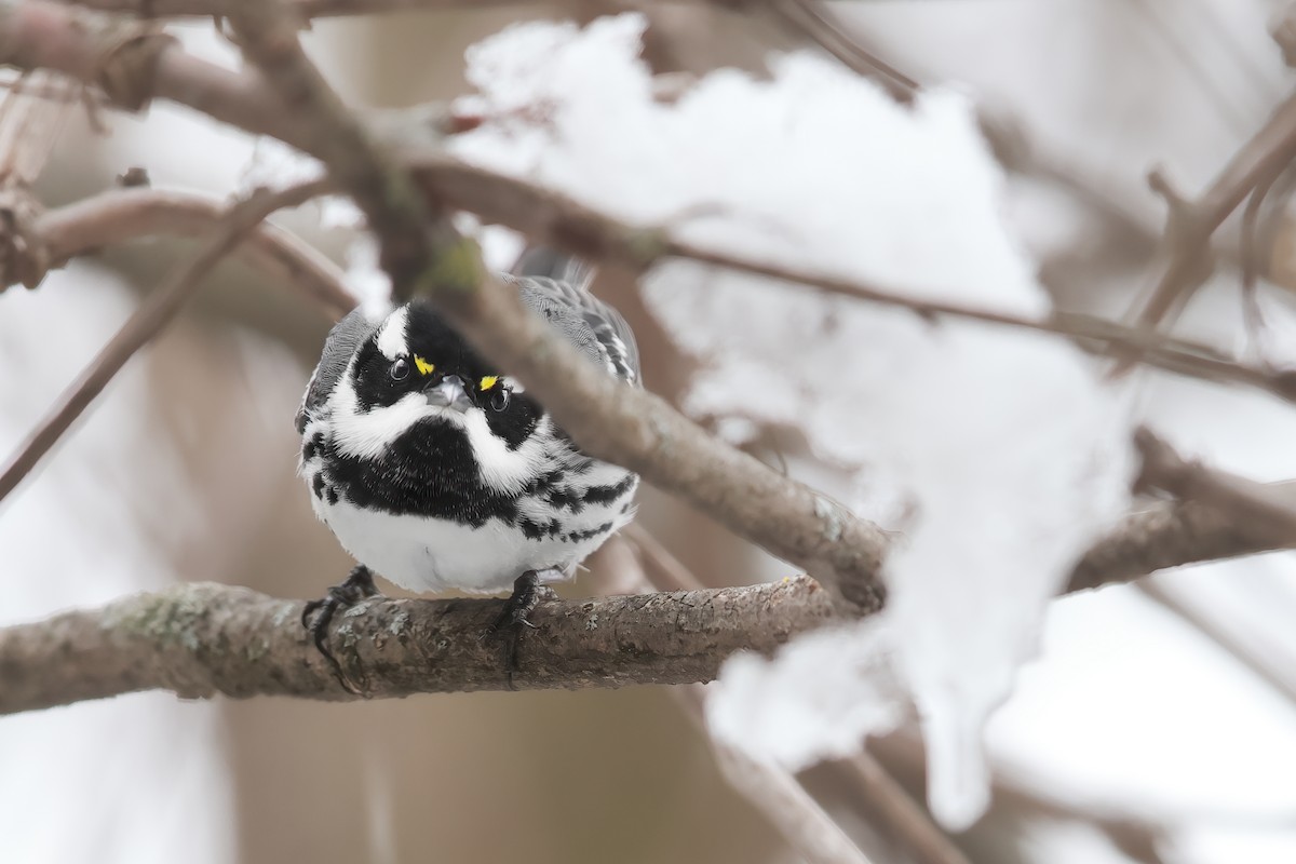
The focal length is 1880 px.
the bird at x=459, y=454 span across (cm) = 5
